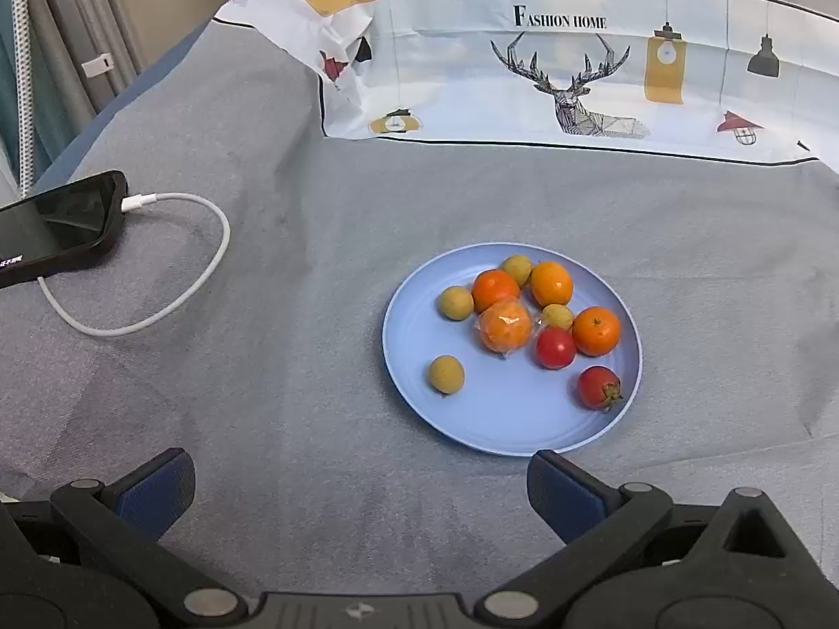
Which way, right or left, is the correct direction to pan the camera to centre the red tomato @ x=556, y=350? Right
If a tape measure were stretched from the black phone @ x=63, y=229 to the plastic-wrapped orange @ x=507, y=322, which way would it unroll in the image, right or left? Right
Which way in the image should the red tomato @ x=556, y=350 be dragged so it ends up nearer the black phone @ x=63, y=229, right or left? Left
